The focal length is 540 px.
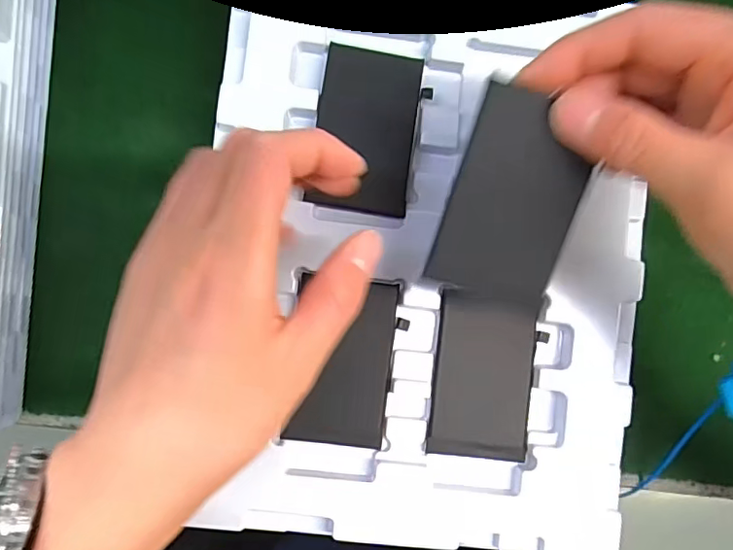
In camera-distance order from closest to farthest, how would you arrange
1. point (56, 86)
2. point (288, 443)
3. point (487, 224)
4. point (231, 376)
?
point (231, 376), point (487, 224), point (288, 443), point (56, 86)

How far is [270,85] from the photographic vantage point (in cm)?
26.4

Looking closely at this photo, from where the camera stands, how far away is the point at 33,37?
0.28 metres

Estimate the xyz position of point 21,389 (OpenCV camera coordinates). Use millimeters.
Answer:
(-181, 60, 285)

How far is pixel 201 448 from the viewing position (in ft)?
0.58

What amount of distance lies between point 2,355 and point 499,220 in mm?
246

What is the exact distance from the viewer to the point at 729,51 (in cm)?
16.2

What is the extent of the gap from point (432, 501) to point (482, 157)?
0.17 metres

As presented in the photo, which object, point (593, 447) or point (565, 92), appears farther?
point (593, 447)

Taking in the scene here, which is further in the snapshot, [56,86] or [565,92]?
[56,86]

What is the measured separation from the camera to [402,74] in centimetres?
27.4

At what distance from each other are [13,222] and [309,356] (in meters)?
0.19

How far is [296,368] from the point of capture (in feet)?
0.61

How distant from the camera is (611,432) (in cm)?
26.7

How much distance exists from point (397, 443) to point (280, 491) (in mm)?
60

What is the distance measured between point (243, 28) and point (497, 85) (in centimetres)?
13.8

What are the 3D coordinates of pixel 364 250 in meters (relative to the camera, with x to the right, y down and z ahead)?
(-0.001, -0.009, 0.201)

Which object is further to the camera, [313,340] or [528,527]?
[528,527]

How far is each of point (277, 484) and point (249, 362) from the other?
109 millimetres

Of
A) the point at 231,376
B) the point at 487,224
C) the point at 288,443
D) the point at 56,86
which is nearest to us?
the point at 231,376

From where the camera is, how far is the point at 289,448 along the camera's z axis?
10.36 inches

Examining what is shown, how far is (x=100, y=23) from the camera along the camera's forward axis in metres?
0.30

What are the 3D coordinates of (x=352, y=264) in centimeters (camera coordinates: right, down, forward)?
(-0.5, -0.4, 19.8)
